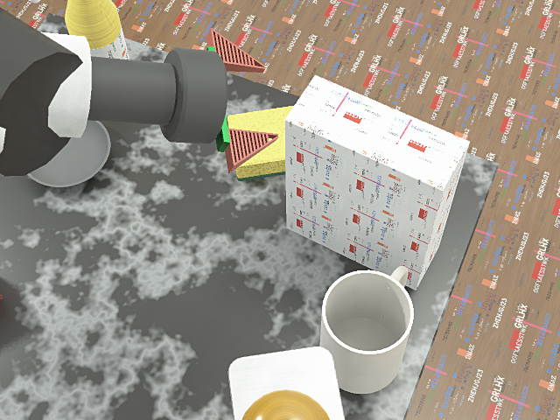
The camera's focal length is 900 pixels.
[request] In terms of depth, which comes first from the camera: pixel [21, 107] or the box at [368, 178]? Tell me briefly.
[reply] pixel [21, 107]
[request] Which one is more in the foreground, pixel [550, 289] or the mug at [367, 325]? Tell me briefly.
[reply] Looks like the mug at [367, 325].
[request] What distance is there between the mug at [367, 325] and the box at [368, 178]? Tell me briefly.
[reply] Around 0.19 m.
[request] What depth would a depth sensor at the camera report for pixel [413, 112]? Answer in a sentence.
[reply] That's 2.12 m.
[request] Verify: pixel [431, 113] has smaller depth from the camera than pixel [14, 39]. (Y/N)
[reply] N
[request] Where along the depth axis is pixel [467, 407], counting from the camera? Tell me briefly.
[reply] Approximately 1.76 m.
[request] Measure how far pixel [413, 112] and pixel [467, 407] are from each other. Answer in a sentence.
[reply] They're about 0.71 m apart.
